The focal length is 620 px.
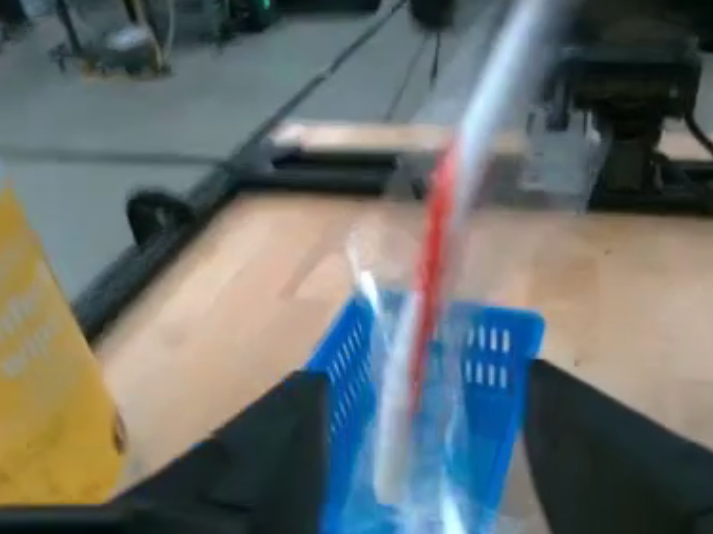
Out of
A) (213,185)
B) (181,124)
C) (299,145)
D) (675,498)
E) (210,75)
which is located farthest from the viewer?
(210,75)

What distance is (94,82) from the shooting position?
4.144 m

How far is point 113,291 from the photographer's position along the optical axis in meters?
0.481

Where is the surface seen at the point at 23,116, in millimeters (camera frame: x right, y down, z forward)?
(-1989, -897, 3701)

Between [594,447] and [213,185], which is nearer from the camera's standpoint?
[594,447]

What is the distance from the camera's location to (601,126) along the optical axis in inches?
20.77

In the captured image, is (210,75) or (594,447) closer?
(594,447)

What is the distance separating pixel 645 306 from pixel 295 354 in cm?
24.2

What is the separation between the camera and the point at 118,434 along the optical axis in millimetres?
328

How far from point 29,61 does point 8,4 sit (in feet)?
1.685

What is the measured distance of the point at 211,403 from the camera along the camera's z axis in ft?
1.279

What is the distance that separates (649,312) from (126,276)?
39.3 centimetres

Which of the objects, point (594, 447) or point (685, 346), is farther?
point (685, 346)

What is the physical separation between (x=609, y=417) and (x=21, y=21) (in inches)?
232.87

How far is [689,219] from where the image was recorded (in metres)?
0.499

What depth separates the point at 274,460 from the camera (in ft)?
0.225

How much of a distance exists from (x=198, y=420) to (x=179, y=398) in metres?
0.028

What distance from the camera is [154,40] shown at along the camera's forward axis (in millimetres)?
4151

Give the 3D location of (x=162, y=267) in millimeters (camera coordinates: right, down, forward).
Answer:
(-163, 0, 521)

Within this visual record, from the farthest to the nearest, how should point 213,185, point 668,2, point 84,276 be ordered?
1. point 84,276
2. point 213,185
3. point 668,2

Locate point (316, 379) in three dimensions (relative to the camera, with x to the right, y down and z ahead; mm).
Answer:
(-6, 17, 96)

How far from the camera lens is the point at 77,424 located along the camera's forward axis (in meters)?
0.289

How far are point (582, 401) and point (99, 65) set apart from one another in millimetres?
4762
